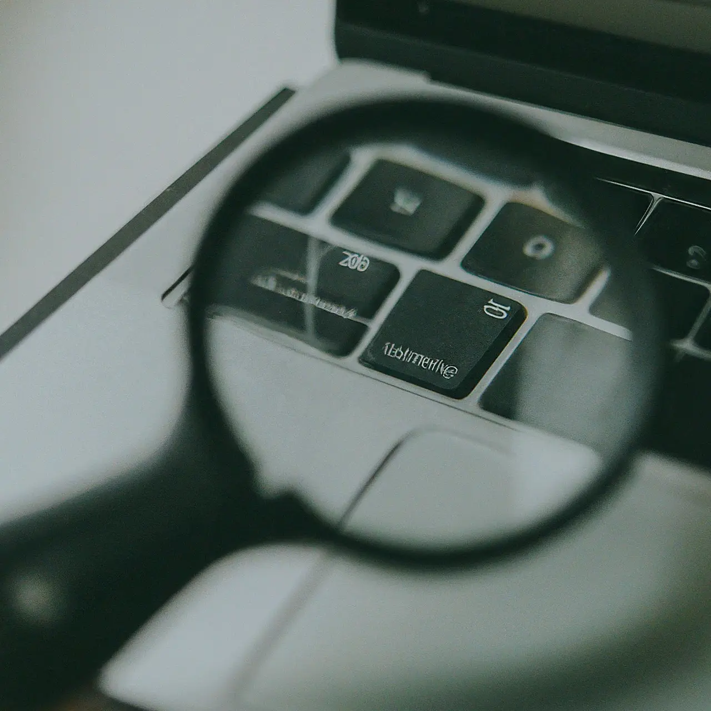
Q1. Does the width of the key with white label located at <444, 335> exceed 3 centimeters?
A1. No.

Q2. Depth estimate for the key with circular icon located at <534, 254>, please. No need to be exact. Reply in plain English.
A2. Relative to the camera, the key with circular icon located at <534, 254> sits at a depth of 16 centimeters.

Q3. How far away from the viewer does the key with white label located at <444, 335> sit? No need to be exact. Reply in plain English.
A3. The key with white label located at <444, 335> sits 15 centimeters from the camera.

